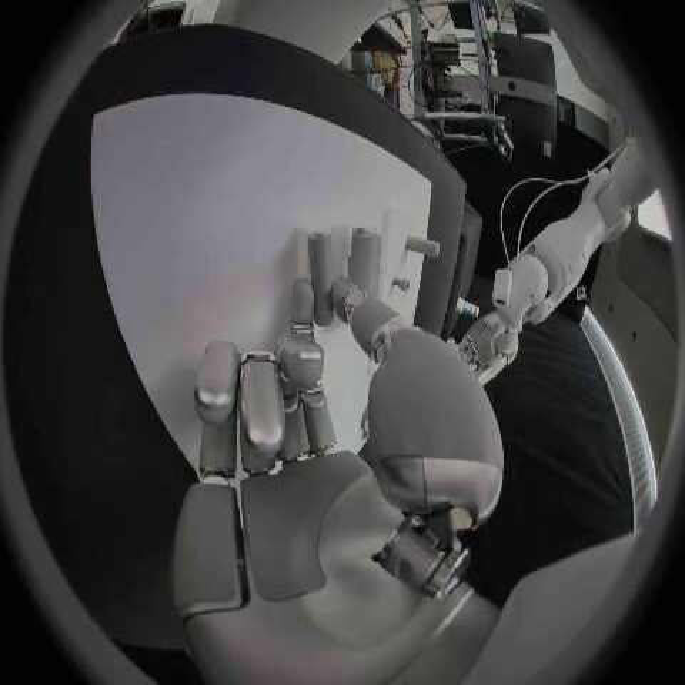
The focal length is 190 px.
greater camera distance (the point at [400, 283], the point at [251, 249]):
The point at [400, 283].
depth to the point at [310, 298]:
12.8 cm.
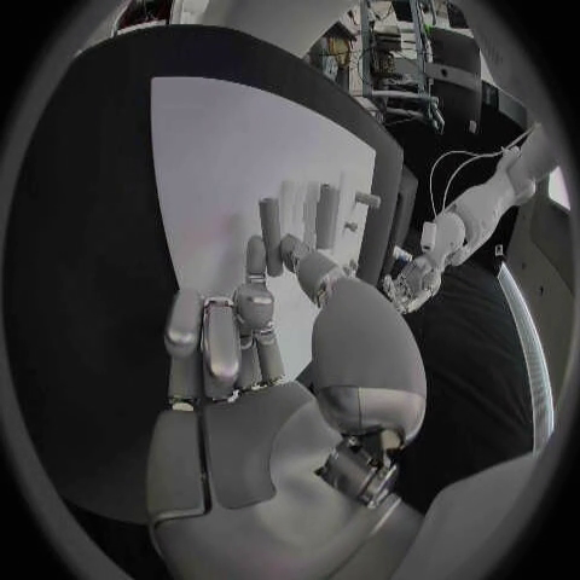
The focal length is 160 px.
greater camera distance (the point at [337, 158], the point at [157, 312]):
The point at [337, 158].
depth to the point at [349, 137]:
19.8 cm.
